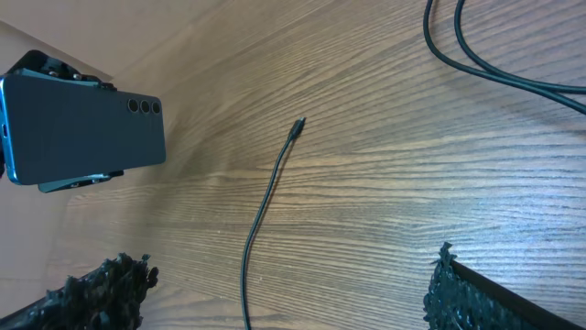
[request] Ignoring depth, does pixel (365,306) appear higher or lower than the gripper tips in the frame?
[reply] lower
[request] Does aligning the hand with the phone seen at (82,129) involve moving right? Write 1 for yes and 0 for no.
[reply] 0
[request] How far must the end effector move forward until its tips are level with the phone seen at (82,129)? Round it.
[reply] 17 cm
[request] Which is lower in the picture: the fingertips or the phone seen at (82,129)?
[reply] the fingertips
